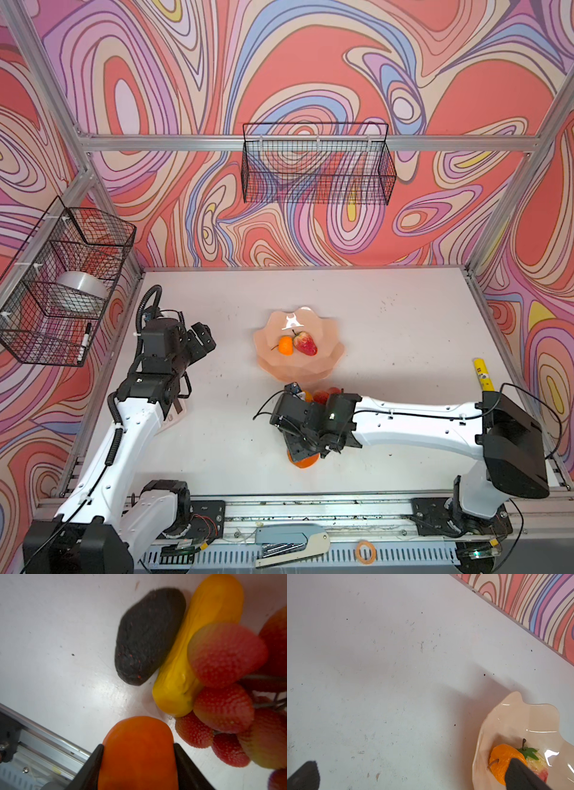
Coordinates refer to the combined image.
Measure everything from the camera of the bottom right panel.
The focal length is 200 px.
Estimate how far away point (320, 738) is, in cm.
24.3
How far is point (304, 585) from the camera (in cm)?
30.4
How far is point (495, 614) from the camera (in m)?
0.488
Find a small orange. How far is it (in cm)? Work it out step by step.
Position in the image: (503, 759)
Opposite edges: (492, 772), (517, 749)
Size in the image = √((517 − 492)² + (772 − 749)²) = 34 px
True size ≈ 4.9 cm
Distance = focal length × true size / size in the image = 200 × 4.9 / 34 = 28.8 cm
